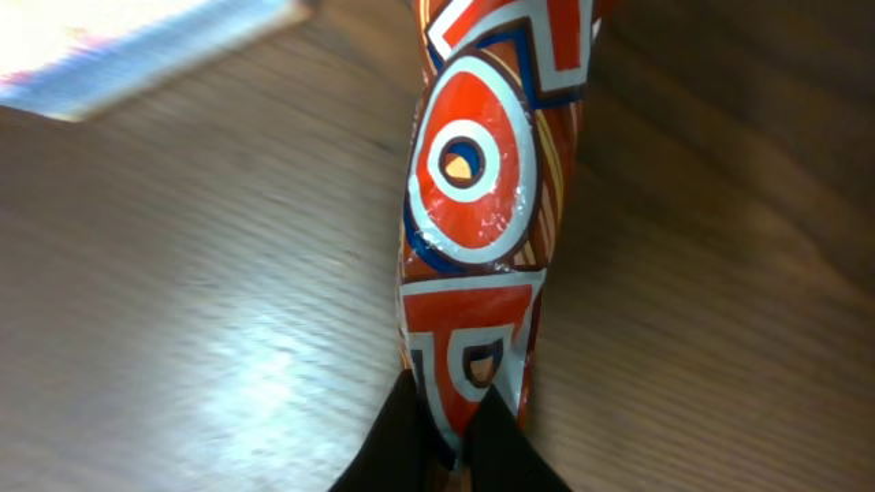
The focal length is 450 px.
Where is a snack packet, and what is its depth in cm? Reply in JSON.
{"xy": [502, 47], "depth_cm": 7.1}
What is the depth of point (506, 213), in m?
0.07
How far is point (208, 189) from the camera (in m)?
0.12
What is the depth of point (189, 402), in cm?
13.0
